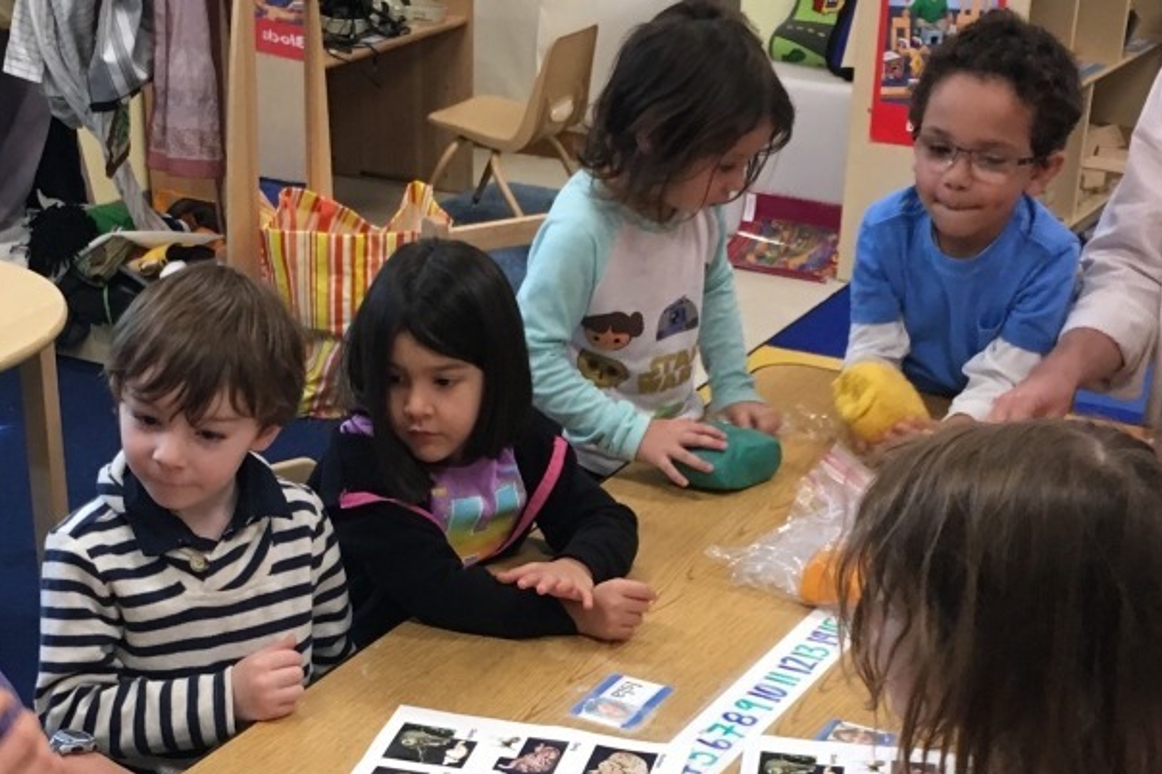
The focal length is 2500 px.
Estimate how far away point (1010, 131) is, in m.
2.55
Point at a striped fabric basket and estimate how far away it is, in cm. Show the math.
Location: (333, 272)
Edges: (301, 414), (351, 210)
Size in pixels = √((351 - 301)² + (414 - 210)²) = 210 px
True size ≈ 29.6 cm
Distance from the camera = focal length × true size / size in pixels = 2500 × 29.6 / 210 = 352.4 cm
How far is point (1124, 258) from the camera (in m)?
2.64
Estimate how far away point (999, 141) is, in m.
2.55
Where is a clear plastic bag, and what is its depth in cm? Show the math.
Location: (803, 528)
Edges: (749, 584), (862, 463)
Size in pixels = √((862 - 749)² + (584 - 463)²) = 166 px
True size ≈ 15.8 cm
Distance from the camera = focal length × true size / size in pixels = 2500 × 15.8 / 166 = 238.0 cm
